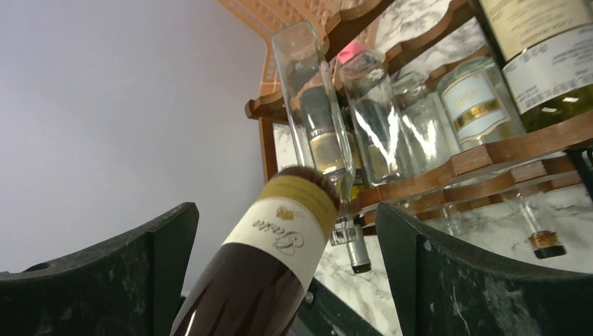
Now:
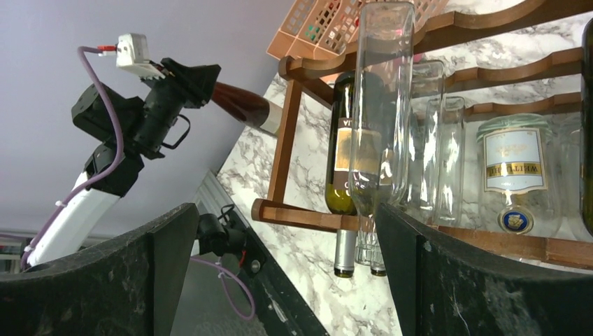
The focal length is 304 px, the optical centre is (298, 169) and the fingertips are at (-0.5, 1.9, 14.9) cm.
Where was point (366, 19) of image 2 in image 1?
[282, 45]
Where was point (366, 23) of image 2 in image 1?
[283, 49]
